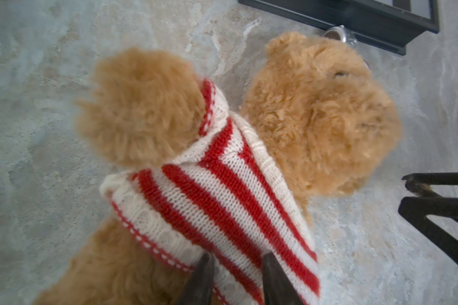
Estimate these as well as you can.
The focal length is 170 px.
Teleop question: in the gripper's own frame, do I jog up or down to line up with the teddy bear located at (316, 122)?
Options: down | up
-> up
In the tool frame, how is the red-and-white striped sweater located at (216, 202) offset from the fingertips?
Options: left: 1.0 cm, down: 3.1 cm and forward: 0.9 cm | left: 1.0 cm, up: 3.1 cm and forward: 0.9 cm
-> left: 1.0 cm, up: 3.1 cm and forward: 0.9 cm
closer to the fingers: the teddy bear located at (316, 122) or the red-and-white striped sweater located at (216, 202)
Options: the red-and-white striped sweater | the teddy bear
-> the red-and-white striped sweater
